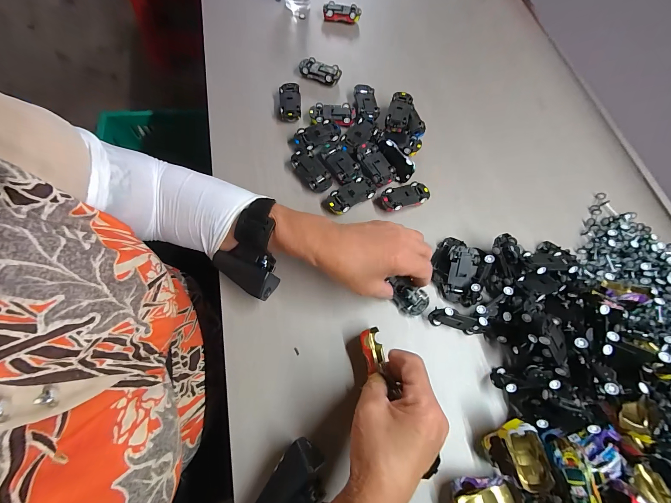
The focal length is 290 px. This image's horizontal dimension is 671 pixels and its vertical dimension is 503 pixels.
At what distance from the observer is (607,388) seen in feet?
0.863

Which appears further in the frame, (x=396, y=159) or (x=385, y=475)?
(x=396, y=159)

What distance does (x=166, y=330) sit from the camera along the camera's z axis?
26.6 cm

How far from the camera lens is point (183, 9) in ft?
3.989

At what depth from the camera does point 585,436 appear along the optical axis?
273mm

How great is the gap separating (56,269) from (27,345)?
0.050 m

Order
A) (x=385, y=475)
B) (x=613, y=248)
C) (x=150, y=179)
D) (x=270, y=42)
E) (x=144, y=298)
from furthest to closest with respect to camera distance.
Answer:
1. (x=270, y=42)
2. (x=613, y=248)
3. (x=150, y=179)
4. (x=144, y=298)
5. (x=385, y=475)

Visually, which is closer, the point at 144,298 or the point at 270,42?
the point at 144,298

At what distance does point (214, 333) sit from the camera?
407mm

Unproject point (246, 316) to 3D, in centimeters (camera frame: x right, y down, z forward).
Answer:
(-9.7, 7.1, 31.9)

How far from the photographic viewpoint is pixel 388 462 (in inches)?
7.98

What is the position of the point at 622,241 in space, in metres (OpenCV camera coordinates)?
(0.368, -0.013, 0.375)

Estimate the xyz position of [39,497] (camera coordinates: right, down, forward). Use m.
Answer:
(-0.155, 0.130, 0.154)

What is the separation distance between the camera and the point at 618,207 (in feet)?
1.379

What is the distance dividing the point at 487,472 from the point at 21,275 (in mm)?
410

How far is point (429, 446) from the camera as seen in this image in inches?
8.40

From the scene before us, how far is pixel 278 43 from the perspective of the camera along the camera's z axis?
48.1 cm

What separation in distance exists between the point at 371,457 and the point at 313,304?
0.159 metres

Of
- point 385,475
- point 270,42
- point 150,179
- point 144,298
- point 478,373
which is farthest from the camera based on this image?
point 270,42

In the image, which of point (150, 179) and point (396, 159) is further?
point (396, 159)

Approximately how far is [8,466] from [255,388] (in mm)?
173

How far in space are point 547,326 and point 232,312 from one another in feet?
1.041

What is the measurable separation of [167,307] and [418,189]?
1.045ft
